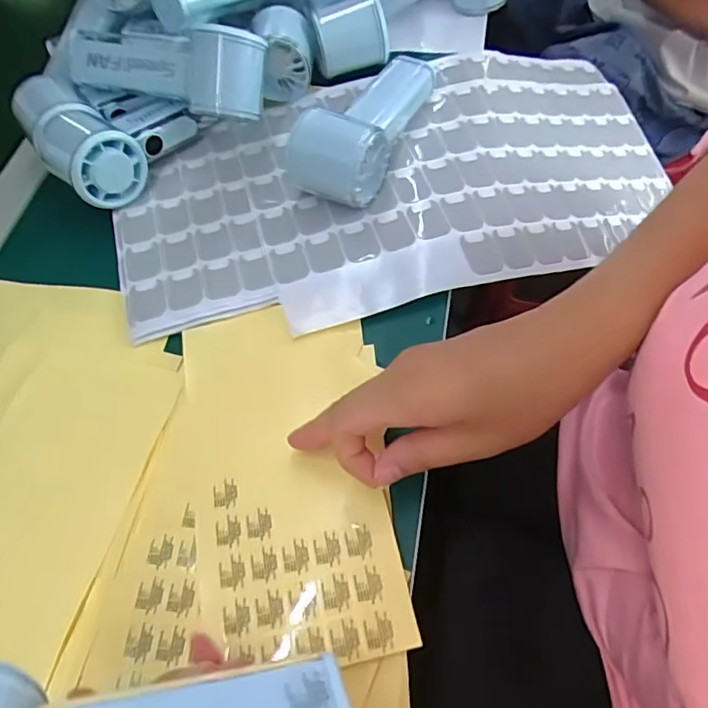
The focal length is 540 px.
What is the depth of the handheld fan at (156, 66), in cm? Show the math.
Endpoints: (69, 61), (262, 74)
Real size ~ 15.2 cm
Size in the image = sqrt((262 - 69)**2 + (74 - 61)**2) = 193 px
Distance from the camera = focal length * real size / size in the image = 540 * 15.2 / 193 = 42.5 cm
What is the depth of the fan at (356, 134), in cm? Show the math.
Endpoints: (402, 56), (325, 199)
Real size ~ 12.4 cm
Size in the image = sqrt((402 - 325)**2 + (199 - 56)**2) = 162 px
Distance from the camera = focal length * real size / size in the image = 540 * 12.4 / 162 = 41.3 cm
